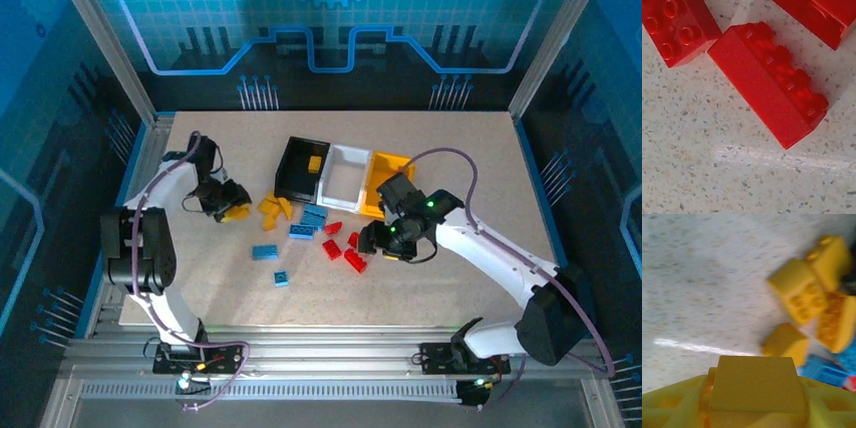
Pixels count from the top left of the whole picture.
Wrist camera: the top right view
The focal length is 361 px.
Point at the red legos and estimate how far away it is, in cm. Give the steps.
Pixel: (776, 82)
Edges: (729, 28), (811, 131)
Span in pixels = √((811 − 729)² + (131 − 28)²) = 132 px
Real span ≈ 6.2 cm
Depth = focal length × real span / span in pixels = 361 × 6.2 / 132 = 17.0 cm
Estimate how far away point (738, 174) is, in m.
0.23
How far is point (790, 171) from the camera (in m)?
0.22
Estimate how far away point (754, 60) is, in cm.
17.0
